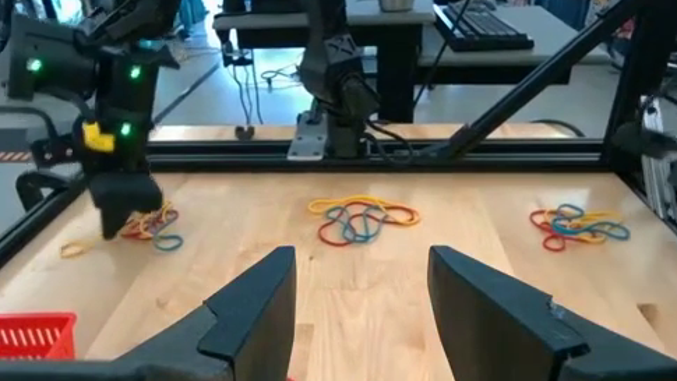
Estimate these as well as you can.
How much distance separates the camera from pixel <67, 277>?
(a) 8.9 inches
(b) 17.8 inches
b
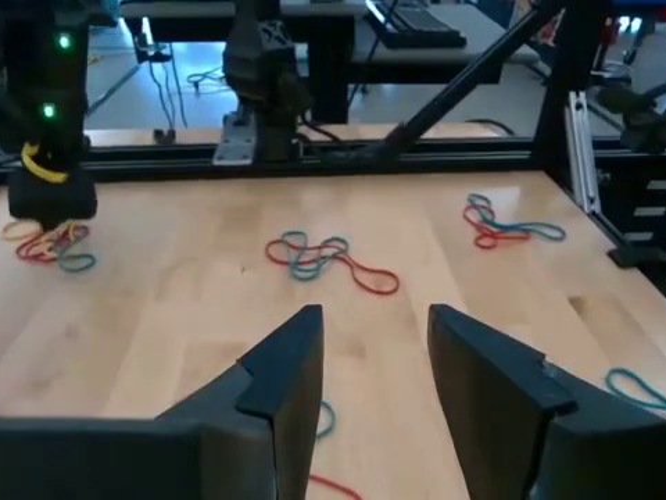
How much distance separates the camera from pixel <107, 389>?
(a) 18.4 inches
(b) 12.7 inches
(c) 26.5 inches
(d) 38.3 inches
b
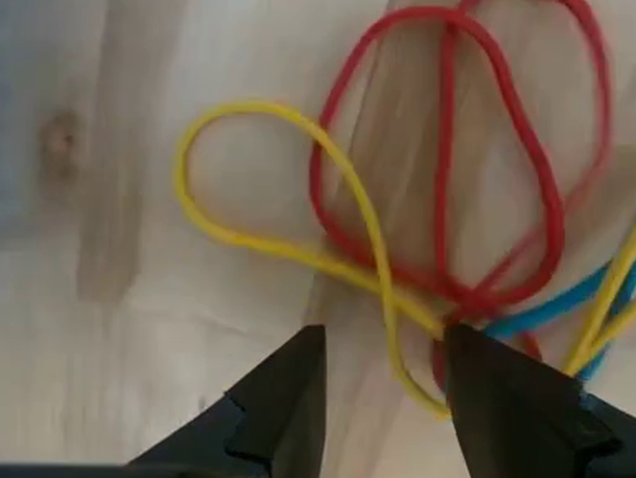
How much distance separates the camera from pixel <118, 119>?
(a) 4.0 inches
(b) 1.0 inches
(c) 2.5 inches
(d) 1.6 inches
a
